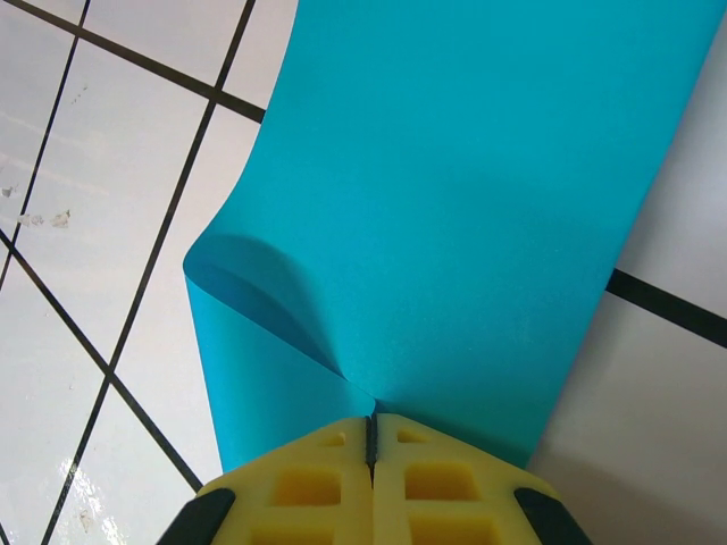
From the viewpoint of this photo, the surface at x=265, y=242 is one hundred seventeen millimetres away.
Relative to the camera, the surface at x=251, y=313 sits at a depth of one hundred sixteen millimetres.
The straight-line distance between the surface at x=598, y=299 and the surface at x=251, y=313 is eighty millimetres.
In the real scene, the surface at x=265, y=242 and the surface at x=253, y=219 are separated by eight millimetres, point to point.
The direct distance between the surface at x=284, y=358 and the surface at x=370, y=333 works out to twenty-five millimetres.
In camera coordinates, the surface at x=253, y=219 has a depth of one hundred twenty millimetres.
